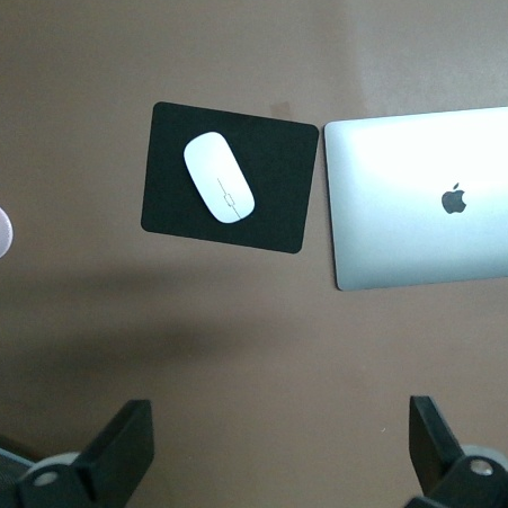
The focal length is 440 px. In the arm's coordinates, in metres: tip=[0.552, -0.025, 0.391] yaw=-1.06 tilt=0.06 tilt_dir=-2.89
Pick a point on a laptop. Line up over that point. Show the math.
Laptop: at (444, 197)
Spot straight below the gripper: (307, 245)
Gap right in the image ≈ 0.171 m
Gap up in the image ≈ 0.058 m
Image right, in the arm's axes = (cos(yaw), sin(yaw)) = (cos(-1.06), sin(-1.06)) = (0.489, -0.872)
Image up, in the arm's axes = (-sin(yaw), cos(yaw)) = (0.872, 0.489)
Move = gap right × image right + gap up × image up = 0.171 × (0.489, -0.872) + 0.058 × (0.872, 0.489) = (0.134, -0.121) m
Target = tip + move = (0.552, -0.025) + (0.134, -0.121) = (0.686, -0.146) m
Distance to move = √(0.134² + (-0.121)²) = 0.181 m
Already lined up (within 0.02 m)? 0.181 ≥ 0.02, so no
